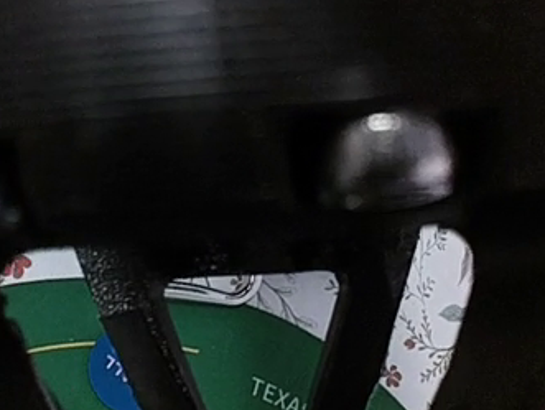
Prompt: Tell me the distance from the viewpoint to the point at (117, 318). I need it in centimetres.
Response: Roughly 9.9cm from the viewpoint.

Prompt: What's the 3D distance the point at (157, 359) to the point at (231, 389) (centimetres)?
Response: Around 21.5cm, point to point.

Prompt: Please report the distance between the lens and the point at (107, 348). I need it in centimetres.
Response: Its depth is about 27.4cm.

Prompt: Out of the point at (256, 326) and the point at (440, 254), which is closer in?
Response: The point at (256, 326), I think.

